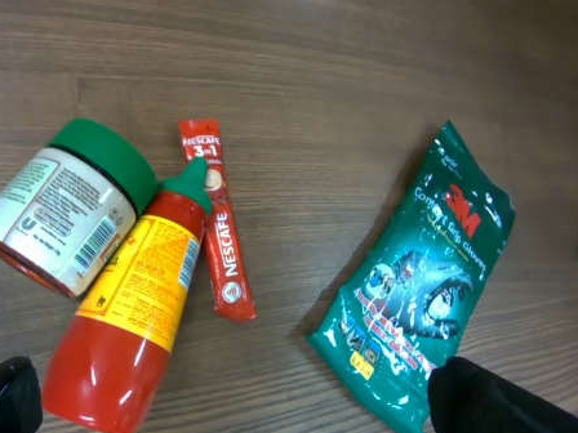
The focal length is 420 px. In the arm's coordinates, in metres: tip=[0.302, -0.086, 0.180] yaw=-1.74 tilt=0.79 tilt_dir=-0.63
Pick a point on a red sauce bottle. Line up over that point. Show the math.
Red sauce bottle: pixel (109, 364)
Going straight down, the gripper lands at: (132, 352)
Offset right in the image ≈ -0.011 m
Offset up in the image ≈ -0.006 m
Image right, in the arm's axes = (cos(yaw), sin(yaw)) = (cos(-1.74), sin(-1.74)) = (-0.168, -0.986)
Image up, in the arm's axes = (-sin(yaw), cos(yaw)) = (0.986, -0.168)
Move = offset right × image right + offset up × image up = -0.011 × (-0.168, -0.986) + (-0.006) × (0.986, -0.168) = (-0.004, 0.012) m
Goal = tip + move = (0.302, -0.086) + (-0.004, 0.012) = (0.298, -0.074) m
Distance to move = √((-0.004)² + 0.012²) = 0.013 m
Lined up to begin with (within 0.02 m)? 0.013 < 0.02, so yes
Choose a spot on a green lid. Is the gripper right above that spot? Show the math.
Green lid: pixel (83, 138)
Going straight down, the gripper lands at: (132, 352)
Offset right in the image ≈ -0.034 m
Offset up in the image ≈ 0.111 m
Image right, in the arm's axes = (cos(yaw), sin(yaw)) = (cos(-1.74), sin(-1.74)) = (-0.168, -0.986)
Image up, in the arm's axes = (-sin(yaw), cos(yaw)) = (0.986, -0.168)
Move = offset right × image right + offset up × image up = -0.034 × (-0.168, -0.986) + 0.111 × (0.986, -0.168) = (0.115, 0.015) m
Goal = tip + move = (0.302, -0.086) + (0.115, 0.015) = (0.417, -0.071) m
Distance to move = √(0.115² + 0.015²) = 0.116 m
Lined up (within 0.02 m)? 0.116 ≥ 0.02, so no
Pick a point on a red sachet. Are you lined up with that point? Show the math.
Red sachet: pixel (198, 129)
Going straight down, the gripper lands at: (132, 352)
Offset right in the image ≈ 0.047 m
Offset up in the image ≈ 0.159 m
Image right, in the arm's axes = (cos(yaw), sin(yaw)) = (cos(-1.74), sin(-1.74)) = (-0.168, -0.986)
Image up, in the arm's axes = (-sin(yaw), cos(yaw)) = (0.986, -0.168)
Move = offset right × image right + offset up × image up = 0.047 × (-0.168, -0.986) + 0.159 × (0.986, -0.168) = (0.149, -0.073) m
Goal = tip + move = (0.302, -0.086) + (0.149, -0.073) = (0.451, -0.159) m
Distance to move = √(0.149² + (-0.073)²) = 0.166 m
Lined up (within 0.02 m)? 0.166 ≥ 0.02, so no
